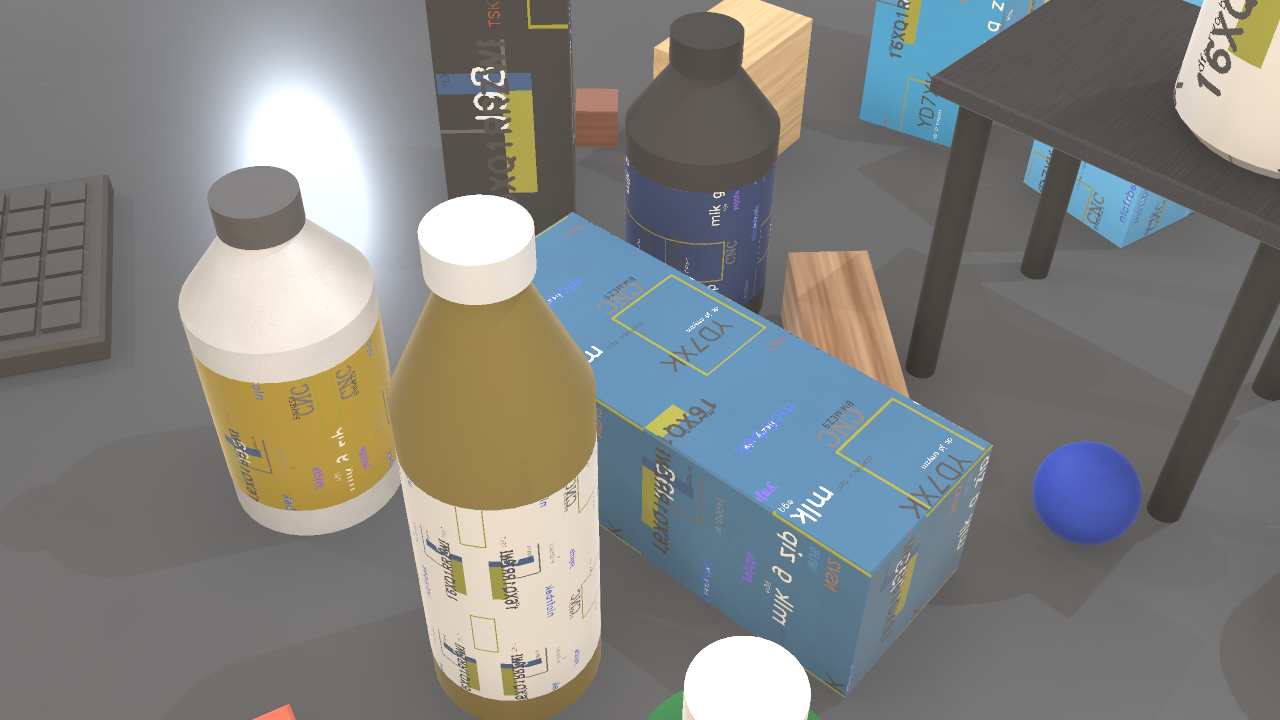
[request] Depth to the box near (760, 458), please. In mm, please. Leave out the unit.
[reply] 433
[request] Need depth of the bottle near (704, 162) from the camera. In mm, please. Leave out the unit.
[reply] 516
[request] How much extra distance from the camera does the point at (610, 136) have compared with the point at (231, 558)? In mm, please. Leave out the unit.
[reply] 200
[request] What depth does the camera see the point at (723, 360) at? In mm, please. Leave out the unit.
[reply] 468
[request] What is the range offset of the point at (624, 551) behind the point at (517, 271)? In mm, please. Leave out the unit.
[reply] 167
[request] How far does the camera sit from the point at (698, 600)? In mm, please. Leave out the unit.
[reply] 477
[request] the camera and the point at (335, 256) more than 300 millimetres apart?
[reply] yes
